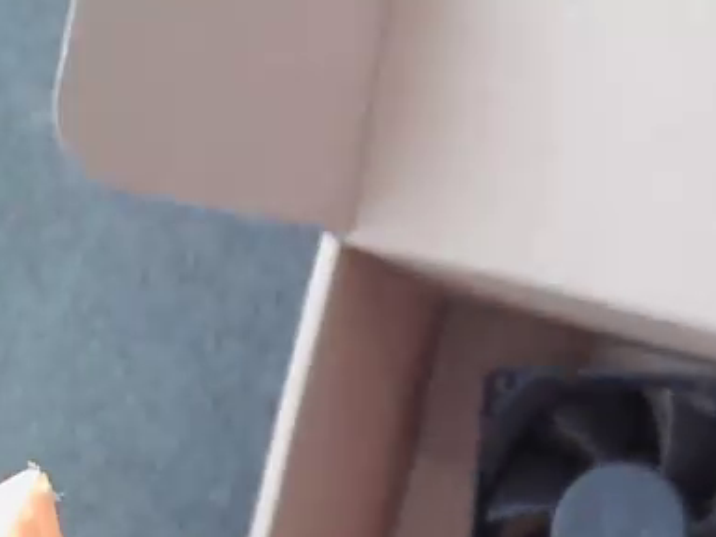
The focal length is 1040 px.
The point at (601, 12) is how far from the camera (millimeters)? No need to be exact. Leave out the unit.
238
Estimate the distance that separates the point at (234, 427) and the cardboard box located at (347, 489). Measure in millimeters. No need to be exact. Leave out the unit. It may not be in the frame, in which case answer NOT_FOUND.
86
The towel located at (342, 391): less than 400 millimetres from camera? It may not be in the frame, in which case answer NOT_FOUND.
NOT_FOUND
